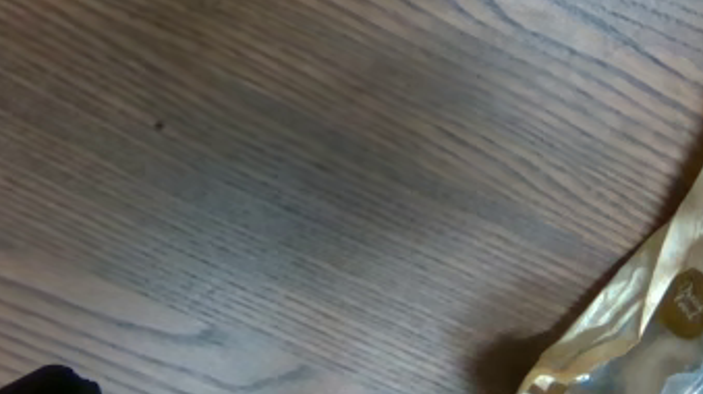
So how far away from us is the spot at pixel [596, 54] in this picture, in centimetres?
That's 21.9 centimetres.

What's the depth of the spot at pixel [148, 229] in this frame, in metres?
I'd estimate 0.251 metres.

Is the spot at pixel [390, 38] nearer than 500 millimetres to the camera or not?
yes

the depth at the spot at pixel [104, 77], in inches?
That's 9.2 inches.

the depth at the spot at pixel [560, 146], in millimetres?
About 230 millimetres from the camera.

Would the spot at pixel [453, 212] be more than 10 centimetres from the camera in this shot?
yes

